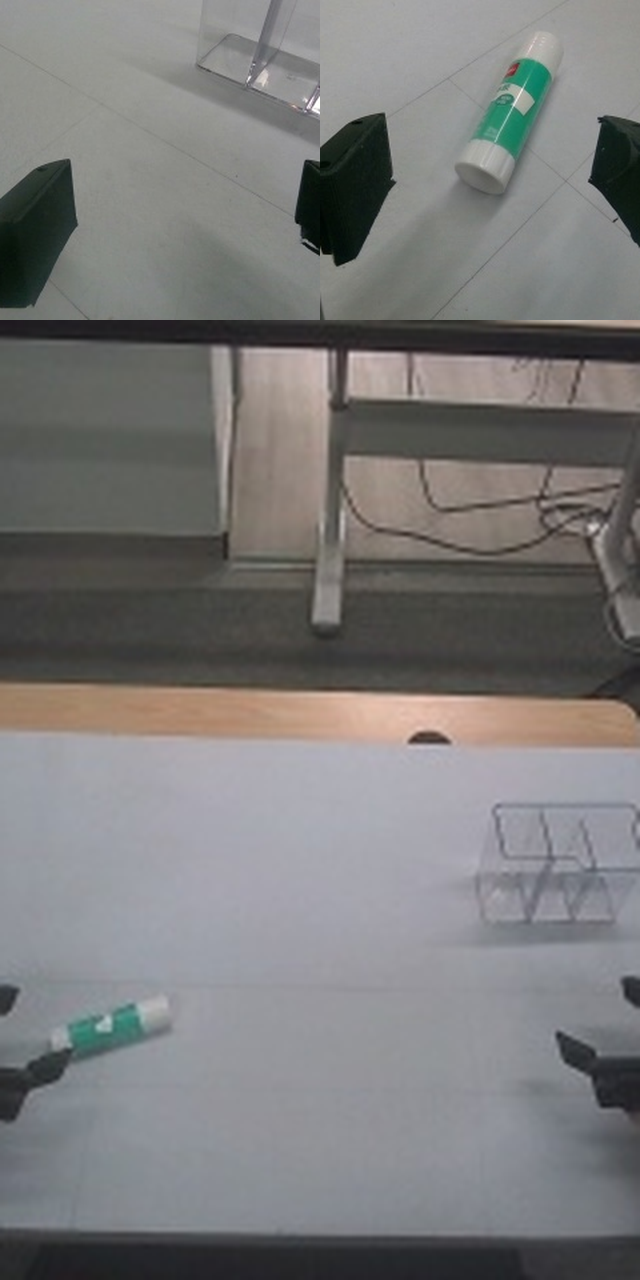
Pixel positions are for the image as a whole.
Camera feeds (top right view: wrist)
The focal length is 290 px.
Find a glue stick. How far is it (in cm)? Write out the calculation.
Position in the image: (512, 112)
Edge pixels: (492, 100), (533, 121)
Size in pixels = √((533 − 492)² + (121 − 100)²) = 46 px
Physical size ≈ 2.3 cm
Depth = focal length × physical size ÷ size in pixels = 290 × 2.3 ÷ 46 = 14.5 cm
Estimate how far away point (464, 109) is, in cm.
16.7
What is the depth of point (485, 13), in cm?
21.0
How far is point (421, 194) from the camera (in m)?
0.14
